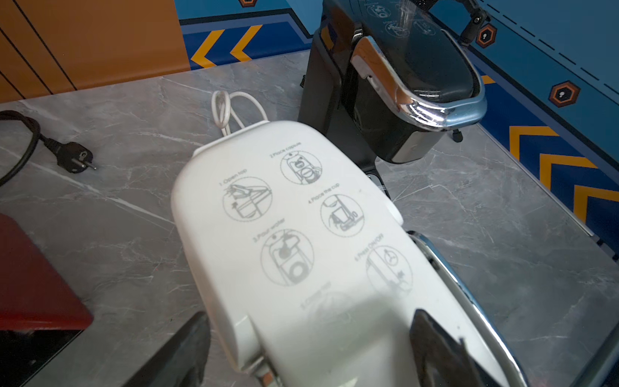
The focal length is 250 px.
> Tell me which of the surface at [407, 360] and the surface at [18, 198] is more distant from the lens.
the surface at [18, 198]
> depth of the surface at [337, 346]
Answer in cm.
approx. 9.4 centimetres
> Along the viewing direction, how far away is the surface at [357, 269] (cm)?
approx. 10.8 centimetres
> Let me know the depth of the surface at [331, 106]. Answer in cm.
approx. 28.6 centimetres
> How far apart are the surface at [264, 131] and the surface at [331, 106] in real space, point to point (cm)?
approx. 16.1 centimetres
> which of the surface at [264, 131] and the surface at [421, 166] does the camera see from farther away
the surface at [421, 166]
